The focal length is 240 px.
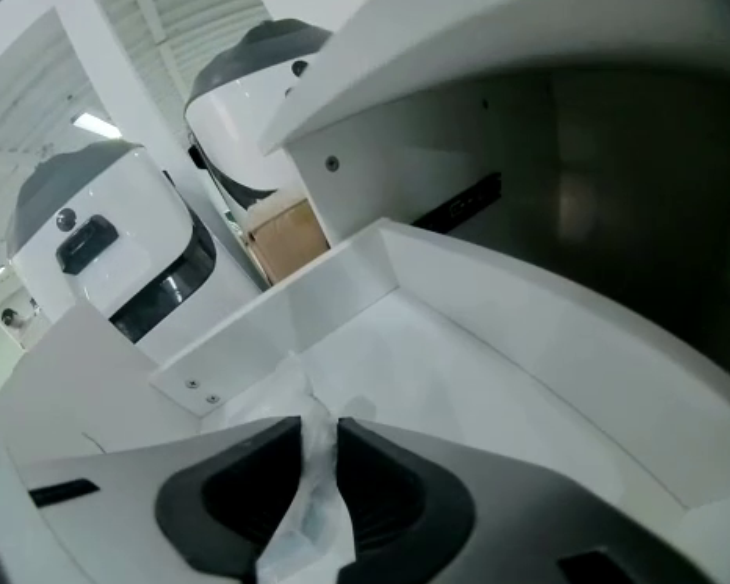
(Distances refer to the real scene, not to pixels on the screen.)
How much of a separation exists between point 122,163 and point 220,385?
623 millimetres

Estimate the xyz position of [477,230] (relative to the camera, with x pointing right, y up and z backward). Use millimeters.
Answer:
(174, 93, -351)

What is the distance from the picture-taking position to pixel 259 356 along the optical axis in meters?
0.223

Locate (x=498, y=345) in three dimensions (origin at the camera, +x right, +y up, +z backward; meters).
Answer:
(0.108, -0.041, -0.178)

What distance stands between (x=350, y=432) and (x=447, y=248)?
139 millimetres

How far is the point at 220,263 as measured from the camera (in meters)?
0.602

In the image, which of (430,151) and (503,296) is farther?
(430,151)

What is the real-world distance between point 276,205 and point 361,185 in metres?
0.163

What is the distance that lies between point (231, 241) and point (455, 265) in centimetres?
114.9

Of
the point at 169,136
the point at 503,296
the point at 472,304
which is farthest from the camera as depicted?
the point at 169,136

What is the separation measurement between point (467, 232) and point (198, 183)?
4.174ft

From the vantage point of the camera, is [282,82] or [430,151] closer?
[430,151]

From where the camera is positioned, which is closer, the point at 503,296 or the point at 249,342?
the point at 503,296

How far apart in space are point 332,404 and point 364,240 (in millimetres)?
160

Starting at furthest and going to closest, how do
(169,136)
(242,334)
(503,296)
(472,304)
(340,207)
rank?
(169,136) > (340,207) > (242,334) > (472,304) > (503,296)

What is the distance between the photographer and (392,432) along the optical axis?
3.54 inches

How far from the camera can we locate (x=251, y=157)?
493 mm

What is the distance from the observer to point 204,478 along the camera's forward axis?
4.3cm

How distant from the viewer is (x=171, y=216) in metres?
0.483

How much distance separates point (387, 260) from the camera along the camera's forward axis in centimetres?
26.0

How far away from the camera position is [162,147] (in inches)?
31.97

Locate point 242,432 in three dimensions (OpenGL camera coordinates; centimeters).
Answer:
(-4.8, -5.7, -7.8)

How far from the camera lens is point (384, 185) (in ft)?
0.819
